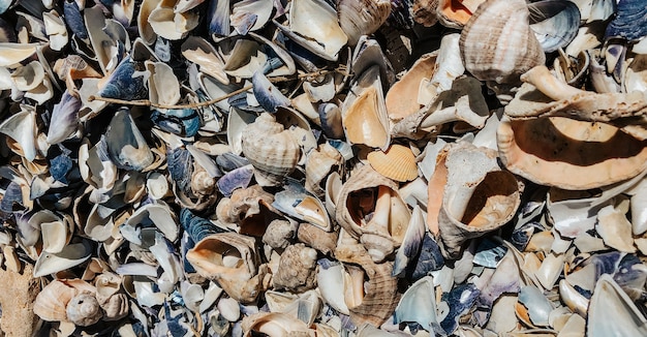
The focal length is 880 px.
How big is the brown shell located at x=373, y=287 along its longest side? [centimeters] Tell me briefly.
That's around 4.5 centimeters.
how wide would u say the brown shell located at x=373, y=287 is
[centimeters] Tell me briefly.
roughly 3.0 centimeters
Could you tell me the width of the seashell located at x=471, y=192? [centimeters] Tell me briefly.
About 4.4 centimeters.
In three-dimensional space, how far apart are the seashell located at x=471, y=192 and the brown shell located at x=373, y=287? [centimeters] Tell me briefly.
I get 8.2 centimeters.
